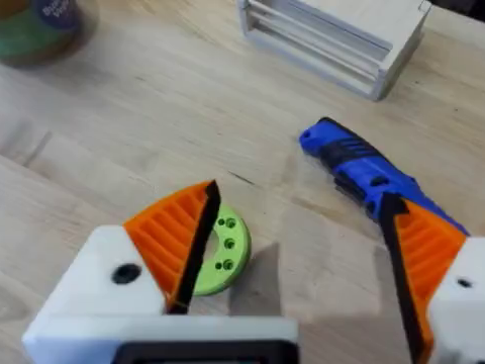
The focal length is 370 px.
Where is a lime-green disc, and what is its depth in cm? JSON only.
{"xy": [223, 266], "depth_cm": 33.3}
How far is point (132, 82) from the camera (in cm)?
42.7
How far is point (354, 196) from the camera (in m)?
0.368
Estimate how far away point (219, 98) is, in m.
0.418
